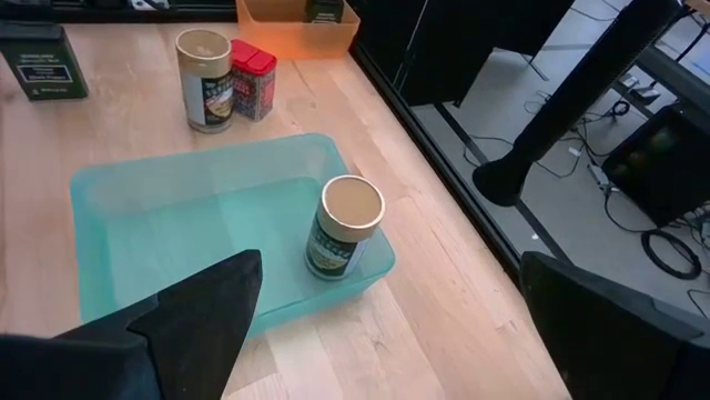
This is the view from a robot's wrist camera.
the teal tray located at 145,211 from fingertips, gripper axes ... left by 236 mm, down by 88 mm, forward by 255 mm
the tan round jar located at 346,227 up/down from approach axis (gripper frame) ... down by 70 mm
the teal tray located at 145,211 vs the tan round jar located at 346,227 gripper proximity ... tan round jar
